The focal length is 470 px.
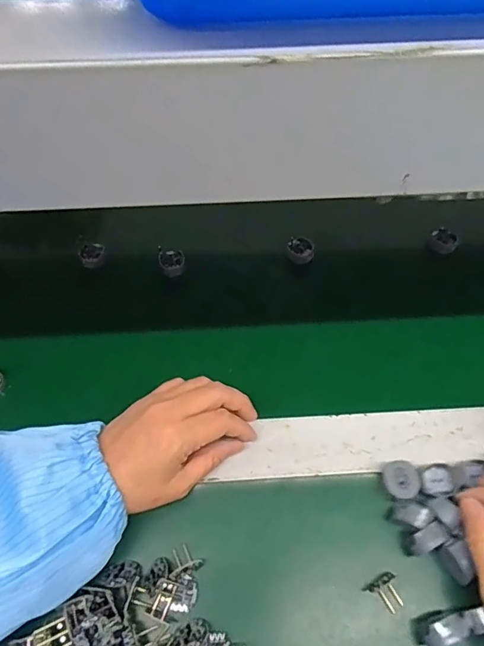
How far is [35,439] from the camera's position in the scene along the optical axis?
337mm

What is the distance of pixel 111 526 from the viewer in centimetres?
31.2

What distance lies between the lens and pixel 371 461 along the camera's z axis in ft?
1.253

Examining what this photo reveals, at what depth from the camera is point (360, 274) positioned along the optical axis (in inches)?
25.34

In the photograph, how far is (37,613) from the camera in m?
0.296

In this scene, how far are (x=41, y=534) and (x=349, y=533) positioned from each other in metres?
0.222

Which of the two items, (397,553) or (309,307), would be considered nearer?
(397,553)

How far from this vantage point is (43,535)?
0.954 feet

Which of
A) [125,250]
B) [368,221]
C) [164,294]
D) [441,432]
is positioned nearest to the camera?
[441,432]

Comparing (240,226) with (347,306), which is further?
(347,306)

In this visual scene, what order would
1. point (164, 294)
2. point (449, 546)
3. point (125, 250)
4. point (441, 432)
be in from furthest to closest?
point (164, 294)
point (125, 250)
point (441, 432)
point (449, 546)

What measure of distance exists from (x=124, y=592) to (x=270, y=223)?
1.400ft

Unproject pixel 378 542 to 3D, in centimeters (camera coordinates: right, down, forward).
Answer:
(10.4, 16.8, 36.1)

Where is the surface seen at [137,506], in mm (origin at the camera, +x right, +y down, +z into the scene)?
(-74, 131, 337)

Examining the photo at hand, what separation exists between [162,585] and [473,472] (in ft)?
0.811

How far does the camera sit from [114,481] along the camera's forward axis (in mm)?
327

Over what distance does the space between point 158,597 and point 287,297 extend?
401 mm

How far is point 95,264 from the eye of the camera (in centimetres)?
49.1

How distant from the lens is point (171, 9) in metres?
0.146

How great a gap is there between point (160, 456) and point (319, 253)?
0.387 m

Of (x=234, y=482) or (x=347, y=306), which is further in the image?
(x=347, y=306)

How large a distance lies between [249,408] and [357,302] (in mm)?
322

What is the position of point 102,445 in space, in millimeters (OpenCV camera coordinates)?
(-101, 88, 343)
